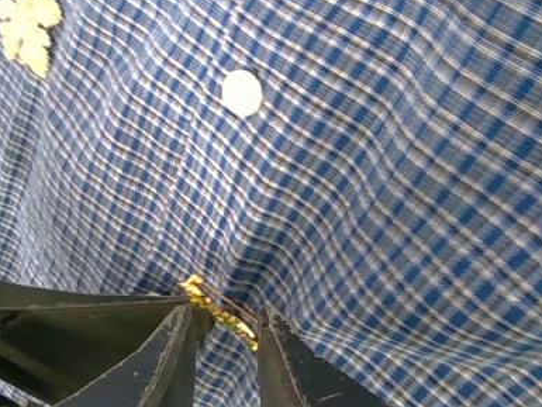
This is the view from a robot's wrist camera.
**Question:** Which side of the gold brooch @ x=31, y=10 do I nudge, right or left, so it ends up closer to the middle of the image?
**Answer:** left

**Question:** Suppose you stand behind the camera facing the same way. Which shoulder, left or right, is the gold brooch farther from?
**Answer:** right

